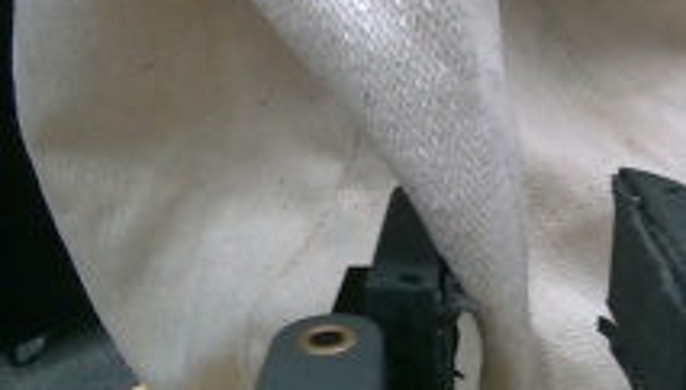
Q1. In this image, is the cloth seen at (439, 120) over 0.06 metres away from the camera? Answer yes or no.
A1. Yes.

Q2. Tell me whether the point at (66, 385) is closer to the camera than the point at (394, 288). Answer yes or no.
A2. No.

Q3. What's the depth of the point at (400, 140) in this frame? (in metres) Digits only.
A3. 0.085

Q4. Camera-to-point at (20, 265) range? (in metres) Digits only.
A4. 1.371

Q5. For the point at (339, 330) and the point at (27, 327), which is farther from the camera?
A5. point at (27, 327)

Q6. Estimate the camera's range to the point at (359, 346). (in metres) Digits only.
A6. 0.071

